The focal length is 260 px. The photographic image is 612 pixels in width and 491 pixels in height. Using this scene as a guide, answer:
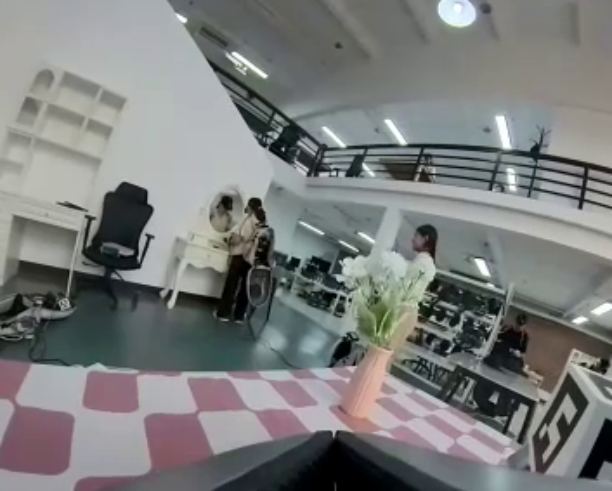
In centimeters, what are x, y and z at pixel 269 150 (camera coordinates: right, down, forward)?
(-79.7, -209.2, 577.3)

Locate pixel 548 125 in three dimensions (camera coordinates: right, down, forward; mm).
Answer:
(4352, -2492, 3692)

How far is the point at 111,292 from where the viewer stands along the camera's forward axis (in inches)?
87.07

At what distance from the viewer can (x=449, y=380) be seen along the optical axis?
53.46 inches

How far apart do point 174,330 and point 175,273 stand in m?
0.973

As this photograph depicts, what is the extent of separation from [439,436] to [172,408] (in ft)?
1.515

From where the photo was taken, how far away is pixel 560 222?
247.3 cm

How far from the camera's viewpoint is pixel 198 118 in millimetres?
3025

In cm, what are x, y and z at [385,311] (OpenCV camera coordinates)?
(13.2, 10.7, 41.2)

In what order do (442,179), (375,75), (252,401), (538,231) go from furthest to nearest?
(375,75) → (442,179) → (538,231) → (252,401)

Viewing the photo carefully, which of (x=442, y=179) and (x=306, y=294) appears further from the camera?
(x=306, y=294)

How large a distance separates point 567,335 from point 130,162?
26.769 feet

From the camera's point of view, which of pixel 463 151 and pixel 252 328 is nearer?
pixel 252 328

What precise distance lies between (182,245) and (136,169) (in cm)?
99.2

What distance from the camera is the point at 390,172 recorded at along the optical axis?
16.277 ft

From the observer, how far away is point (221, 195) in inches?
135.20

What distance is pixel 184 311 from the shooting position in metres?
2.823

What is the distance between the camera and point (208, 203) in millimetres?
3338

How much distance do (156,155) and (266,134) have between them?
3.264 m

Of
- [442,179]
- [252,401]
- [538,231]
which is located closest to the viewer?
[252,401]

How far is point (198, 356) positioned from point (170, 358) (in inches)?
9.63

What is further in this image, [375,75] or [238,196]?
[375,75]

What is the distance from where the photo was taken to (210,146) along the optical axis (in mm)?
3213
